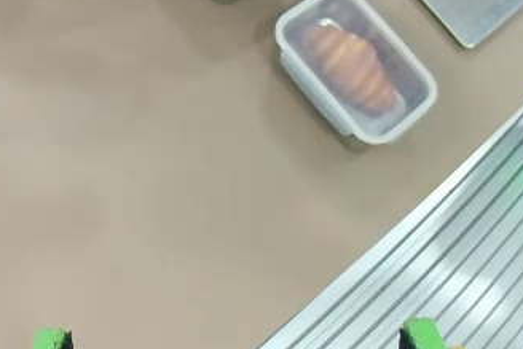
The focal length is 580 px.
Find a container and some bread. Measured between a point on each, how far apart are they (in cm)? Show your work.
Container: pixel (338, 10), depth ≈ 70.1 cm
Bread: pixel (345, 58), depth ≈ 67.7 cm
Gap in the image plane ≈ 6.8 cm
Depth gap = 70.1 − 67.7 = 2.4 cm
Total distance = √(gap in the image plane² + depth gap²) = √(6.8² + 2.4²) = 7.2 cm
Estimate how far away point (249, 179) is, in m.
0.655
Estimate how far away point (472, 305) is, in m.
0.811
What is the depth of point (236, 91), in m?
0.681
